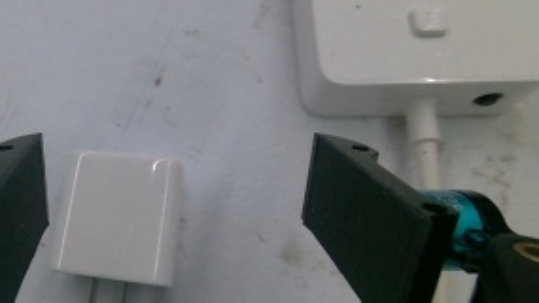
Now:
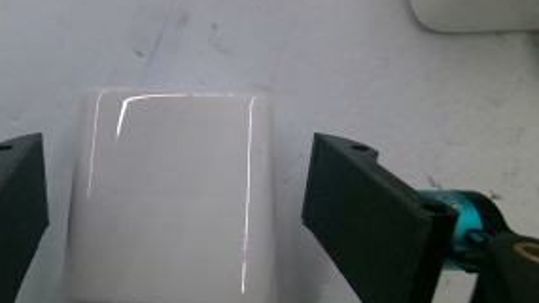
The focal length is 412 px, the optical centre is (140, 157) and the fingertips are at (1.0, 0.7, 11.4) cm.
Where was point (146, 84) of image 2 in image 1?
[119, 146]
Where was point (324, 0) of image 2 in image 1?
[243, 91]
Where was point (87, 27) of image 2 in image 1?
[87, 107]
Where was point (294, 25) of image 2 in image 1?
[221, 108]
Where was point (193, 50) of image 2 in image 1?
[152, 124]
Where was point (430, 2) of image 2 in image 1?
[308, 96]
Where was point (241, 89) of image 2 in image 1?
[179, 152]
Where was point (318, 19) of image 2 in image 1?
[238, 105]
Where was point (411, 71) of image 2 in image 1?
[298, 141]
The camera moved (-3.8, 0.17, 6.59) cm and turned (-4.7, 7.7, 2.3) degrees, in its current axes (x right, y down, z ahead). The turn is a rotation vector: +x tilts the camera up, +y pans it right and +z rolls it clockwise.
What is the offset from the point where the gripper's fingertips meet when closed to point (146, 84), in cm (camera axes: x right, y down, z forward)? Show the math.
Same point in image 1: (119, 146)
Lens distortion: small
Corrected for the turn = (119, 146) rotated by (4.7, -7.7, -2.3) degrees = (61, 114)
Disparity in x = 61 - 146 = -85 px
Pixels from centre = 61 - 140 = -79 px
Depth = (focal length * move right - pixels from centre * move ahead) / disparity = (412 * (-3.8) - (-79) * 6.59) / (-85) = (-1565.6 - (-520.61)) / (-85) = -1044.99 / (-85) = 12.3 cm
Right of the camera = (x - centre x) * depth / focal length = (146 - 140) * 12.3 / 412 = 0.2 cm
Down from the camera = (y - centre y) * depth / focal length = (84 - 157) * 12.3 / 412 = -2.2 cm
Offset = (right, down, depth) - fingertips = (0.2, -2.2, 12.3) - (1.0, 0.7, 11.4) = (-0.8, -2.9, 0.9) cm
Between the fingers? no
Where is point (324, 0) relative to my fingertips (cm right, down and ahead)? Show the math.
Same point in image 1: (243, 91)
Lens distortion: small
Corrected for the turn = (243, 91) rotated by (4.7, -7.7, -2.3) degrees = (184, 55)
Disparity in x = 184 - 324 = -140 px
Pixels from centre = 184 - 140 = 44 px
Depth = (focal length * move right - pixels from centre * move ahead) / disparity = (412 * (-3.8) - 44 * 6.59) / (-140) = (-1565.6 - 289.96) / (-140) = -1855.56 / (-140) = 13.3 cm
Right of the camera = (x - centre x) * depth / focal length = (324 - 140) * 13.3 / 412 = 5.9 cm
Down from the camera = (y - centre y) * depth / focal length = (0 - 157) * 13.3 / 412 = -5.1 cm
Offset = (right, down, depth) - fingertips = (5.9, -5.1, 13.3) - (1.0, 0.7, 11.4) = (4.9, -5.8, 1.9) cm
Between the fingers? no
